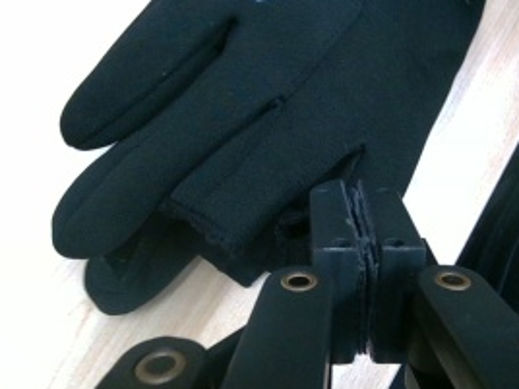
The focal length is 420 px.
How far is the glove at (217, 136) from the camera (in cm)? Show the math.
Physical span ≈ 14.9 cm
Opposite edges: (64, 136), (425, 136)
Span in pixels = 425 − 64 = 361 px
Distance from the camera = focal length × physical span ÷ span in pixels = 420 × 14.9 ÷ 361 = 17.3 cm
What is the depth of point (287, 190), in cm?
15.4
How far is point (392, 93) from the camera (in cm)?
18.7
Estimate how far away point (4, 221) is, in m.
0.15
